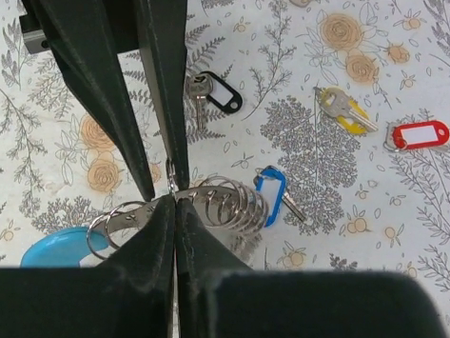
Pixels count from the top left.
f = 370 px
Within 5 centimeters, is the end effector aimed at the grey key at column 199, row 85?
No.
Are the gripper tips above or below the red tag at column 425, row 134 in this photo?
Below.
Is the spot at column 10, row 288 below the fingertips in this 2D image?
Yes.
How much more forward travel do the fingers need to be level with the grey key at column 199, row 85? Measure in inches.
7.1
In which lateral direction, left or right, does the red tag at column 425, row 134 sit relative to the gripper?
right
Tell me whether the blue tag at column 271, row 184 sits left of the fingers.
No.
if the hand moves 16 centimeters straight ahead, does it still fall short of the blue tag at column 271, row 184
No.
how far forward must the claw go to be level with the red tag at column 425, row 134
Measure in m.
0.138
